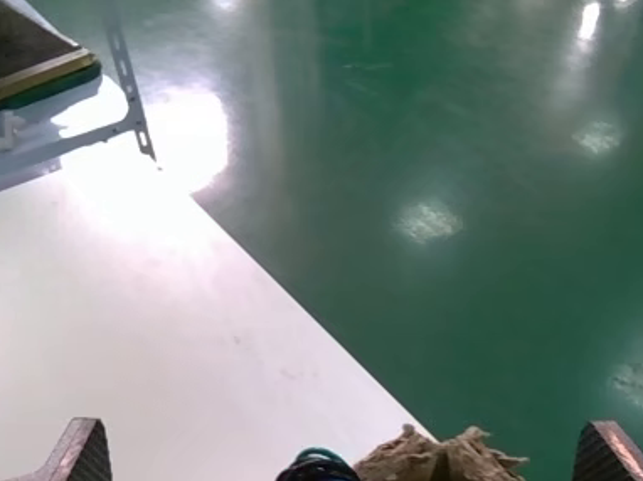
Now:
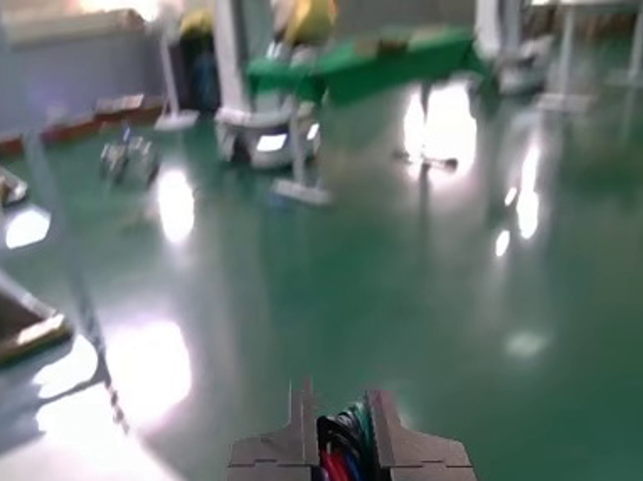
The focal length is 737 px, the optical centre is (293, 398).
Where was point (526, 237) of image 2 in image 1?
[622, 6]
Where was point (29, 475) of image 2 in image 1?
[43, 210]
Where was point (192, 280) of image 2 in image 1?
[237, 25]
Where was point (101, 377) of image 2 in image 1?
[133, 124]
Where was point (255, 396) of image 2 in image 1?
[300, 164]
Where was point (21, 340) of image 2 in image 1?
[40, 70]
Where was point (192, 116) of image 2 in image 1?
out of view
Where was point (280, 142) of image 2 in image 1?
out of view
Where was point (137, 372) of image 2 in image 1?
[170, 129]
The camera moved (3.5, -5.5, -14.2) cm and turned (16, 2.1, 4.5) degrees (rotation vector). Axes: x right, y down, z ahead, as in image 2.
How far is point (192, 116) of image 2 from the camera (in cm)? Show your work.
In image 1: out of view, so can't triangulate
Depth by eye ~ 594.0 cm
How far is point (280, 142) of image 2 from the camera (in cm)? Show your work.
In image 1: out of view, so can't triangulate
Depth by eye ~ 430.0 cm
